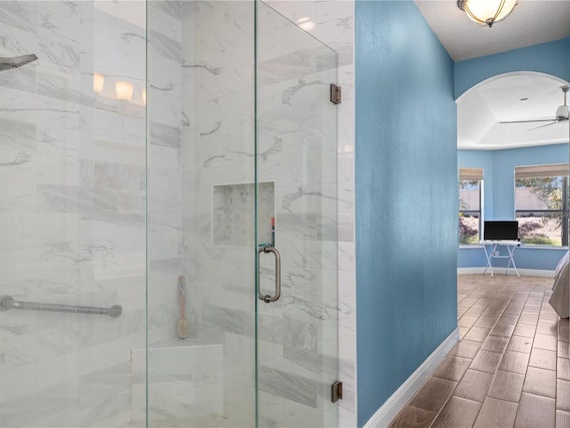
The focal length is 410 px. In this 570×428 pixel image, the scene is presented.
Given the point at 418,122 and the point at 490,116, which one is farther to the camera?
the point at 490,116

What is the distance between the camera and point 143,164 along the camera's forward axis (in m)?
1.46

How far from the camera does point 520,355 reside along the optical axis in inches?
144

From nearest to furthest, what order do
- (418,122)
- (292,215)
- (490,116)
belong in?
(292,215) < (418,122) < (490,116)

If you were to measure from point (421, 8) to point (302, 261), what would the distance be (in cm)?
231

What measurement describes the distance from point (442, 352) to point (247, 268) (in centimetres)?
269

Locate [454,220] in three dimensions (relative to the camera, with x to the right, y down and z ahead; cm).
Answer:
(168, 6, 413)

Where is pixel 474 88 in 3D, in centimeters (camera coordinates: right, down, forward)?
(187, -124, 412)

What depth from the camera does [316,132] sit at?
2.06 m

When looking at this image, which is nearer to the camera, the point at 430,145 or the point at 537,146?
the point at 430,145

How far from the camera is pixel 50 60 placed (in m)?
1.36

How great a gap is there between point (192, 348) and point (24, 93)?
1006mm

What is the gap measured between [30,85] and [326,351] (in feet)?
5.67

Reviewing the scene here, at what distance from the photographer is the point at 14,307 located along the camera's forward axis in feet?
4.16

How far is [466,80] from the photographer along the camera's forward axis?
4101 mm

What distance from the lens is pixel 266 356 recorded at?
5.66 ft

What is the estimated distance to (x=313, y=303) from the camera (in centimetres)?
206

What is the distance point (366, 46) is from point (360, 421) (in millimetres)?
2029

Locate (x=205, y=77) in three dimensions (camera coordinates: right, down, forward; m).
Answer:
(-0.29, -0.50, 1.50)

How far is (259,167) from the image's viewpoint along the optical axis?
168 cm

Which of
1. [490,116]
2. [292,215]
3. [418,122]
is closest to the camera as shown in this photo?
[292,215]

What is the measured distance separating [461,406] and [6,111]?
2954mm
